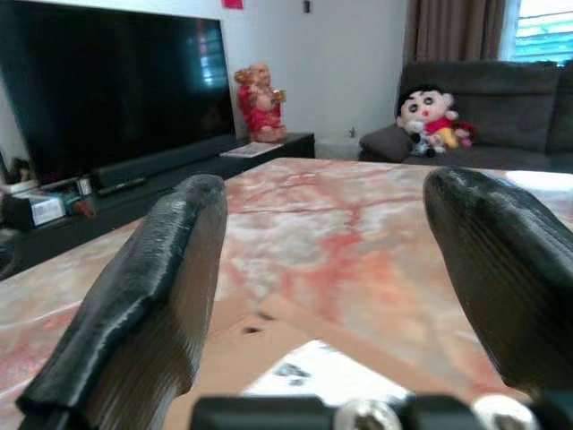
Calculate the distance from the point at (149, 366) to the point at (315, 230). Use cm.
Roughly 47.6 cm
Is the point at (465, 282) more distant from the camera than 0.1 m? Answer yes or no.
No
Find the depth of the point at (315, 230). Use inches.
Roughly 21.0 in
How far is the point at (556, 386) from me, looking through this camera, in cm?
Roughly 6.2 cm
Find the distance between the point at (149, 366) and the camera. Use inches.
Roughly 2.5 in
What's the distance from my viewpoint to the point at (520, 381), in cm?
Roughly 6.8 cm
